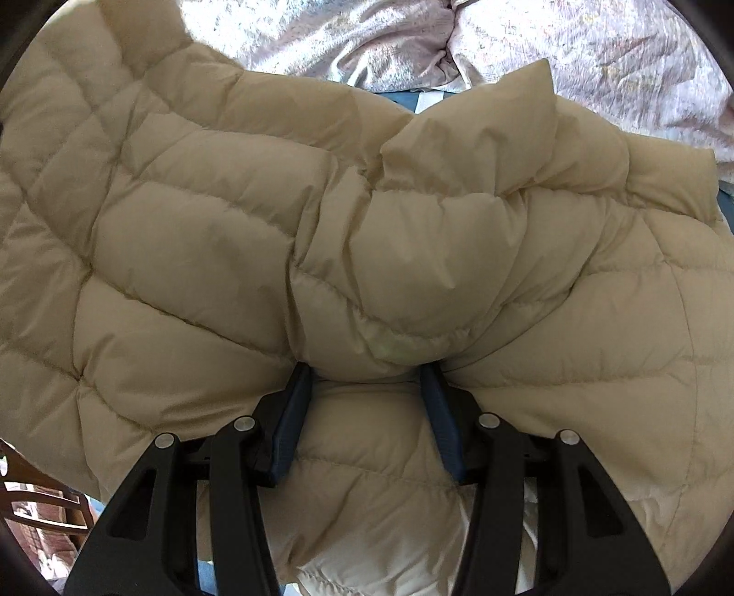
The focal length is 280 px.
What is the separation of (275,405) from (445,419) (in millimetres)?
54

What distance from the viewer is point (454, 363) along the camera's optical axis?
0.337 ft

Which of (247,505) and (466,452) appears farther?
(466,452)

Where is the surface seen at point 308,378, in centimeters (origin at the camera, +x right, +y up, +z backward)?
(-2.3, -3.2, -10.8)

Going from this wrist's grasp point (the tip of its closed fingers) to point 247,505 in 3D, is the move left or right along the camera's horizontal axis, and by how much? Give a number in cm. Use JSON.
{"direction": "left", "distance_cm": 2.6}

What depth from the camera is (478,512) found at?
4.4 centimetres

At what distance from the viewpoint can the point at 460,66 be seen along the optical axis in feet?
0.721

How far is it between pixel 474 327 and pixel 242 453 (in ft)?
0.271

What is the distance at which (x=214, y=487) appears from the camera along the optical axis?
0.155 ft

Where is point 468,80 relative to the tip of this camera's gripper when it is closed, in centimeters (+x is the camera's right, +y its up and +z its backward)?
(11.1, 27.4, -9.5)

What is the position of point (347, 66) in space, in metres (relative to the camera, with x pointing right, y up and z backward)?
(-0.020, 0.262, -0.239)

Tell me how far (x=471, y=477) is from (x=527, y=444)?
0.019 m

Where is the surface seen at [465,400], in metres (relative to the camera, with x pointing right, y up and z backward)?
(0.033, -0.033, -0.084)

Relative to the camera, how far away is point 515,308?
0.089 meters

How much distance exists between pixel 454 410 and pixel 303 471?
0.173 feet

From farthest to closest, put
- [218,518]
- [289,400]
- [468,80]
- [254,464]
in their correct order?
[468,80] → [289,400] → [254,464] → [218,518]

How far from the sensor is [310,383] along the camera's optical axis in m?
0.112

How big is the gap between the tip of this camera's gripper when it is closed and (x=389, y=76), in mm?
305

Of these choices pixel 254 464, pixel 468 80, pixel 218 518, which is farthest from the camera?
pixel 468 80

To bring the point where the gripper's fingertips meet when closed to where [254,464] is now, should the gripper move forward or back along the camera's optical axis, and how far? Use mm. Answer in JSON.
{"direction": "back", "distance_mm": 69}

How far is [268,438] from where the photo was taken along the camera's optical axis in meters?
0.069

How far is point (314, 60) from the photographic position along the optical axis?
0.234m

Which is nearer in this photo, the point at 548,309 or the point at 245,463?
the point at 245,463

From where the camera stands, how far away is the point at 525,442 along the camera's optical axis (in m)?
0.064

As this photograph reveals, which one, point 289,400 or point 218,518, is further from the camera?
point 289,400

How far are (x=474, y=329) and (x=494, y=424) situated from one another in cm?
3.5
